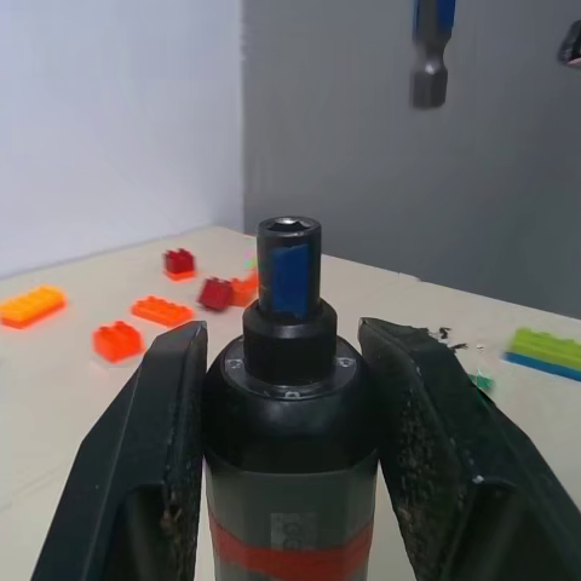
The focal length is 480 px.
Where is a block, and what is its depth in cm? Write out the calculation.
Pixel: (30, 308)
Opposite edges: (0, 320), (64, 294)
Size in pixels = √((64 - 0)² + (320 - 294)²) = 69 px
Real size ≈ 7.1 cm
Depth = focal length × real size / size in pixels = 480 × 7.1 / 69 = 49.4 cm
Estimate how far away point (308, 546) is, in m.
0.08
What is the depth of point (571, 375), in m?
0.38
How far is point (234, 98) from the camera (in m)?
0.83
